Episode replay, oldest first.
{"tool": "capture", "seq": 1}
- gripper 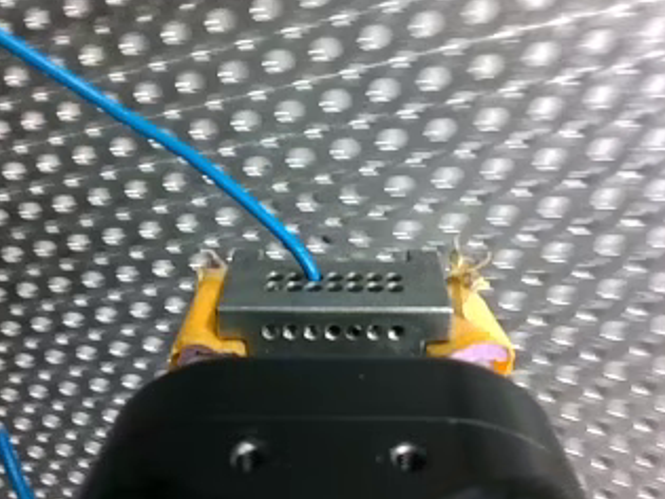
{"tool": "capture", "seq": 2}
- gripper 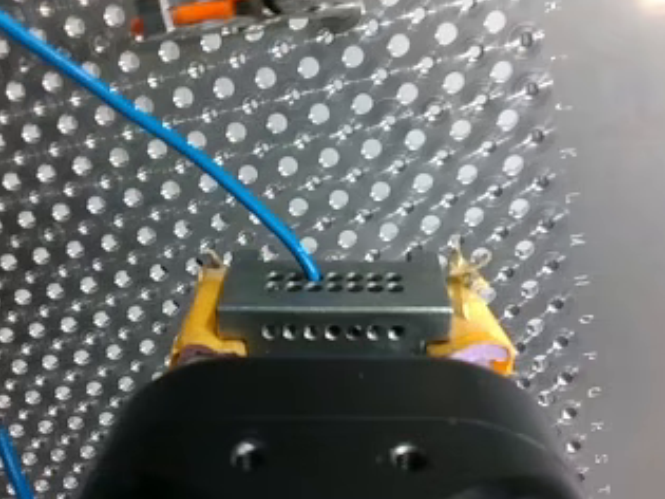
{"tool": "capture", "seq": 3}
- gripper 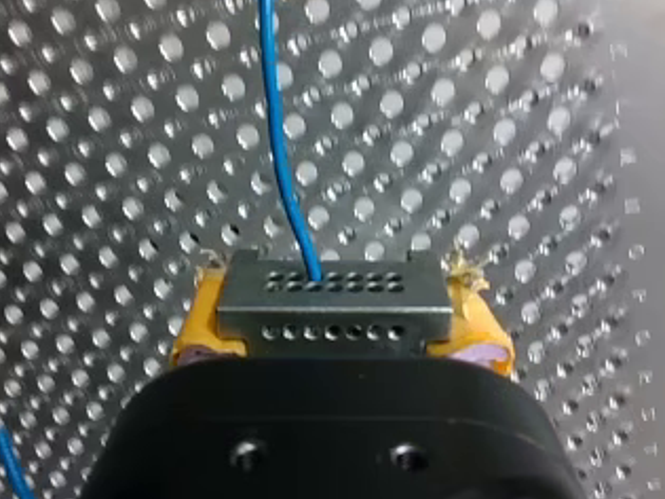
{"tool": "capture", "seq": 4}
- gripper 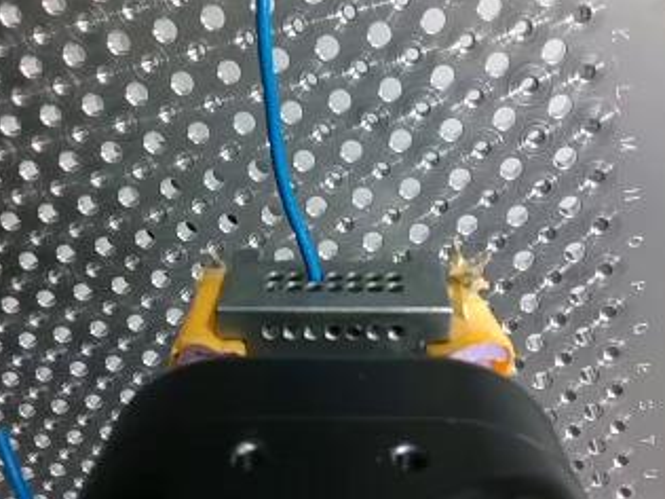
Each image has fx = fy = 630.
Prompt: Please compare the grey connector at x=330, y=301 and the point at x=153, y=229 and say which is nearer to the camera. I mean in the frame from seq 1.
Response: the grey connector at x=330, y=301

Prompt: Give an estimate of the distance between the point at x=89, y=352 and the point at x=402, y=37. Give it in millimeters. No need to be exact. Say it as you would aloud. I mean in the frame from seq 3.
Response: two hundred ten millimetres

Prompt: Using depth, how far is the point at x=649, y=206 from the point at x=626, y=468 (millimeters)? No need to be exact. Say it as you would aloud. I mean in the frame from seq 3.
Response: one hundred thirty millimetres

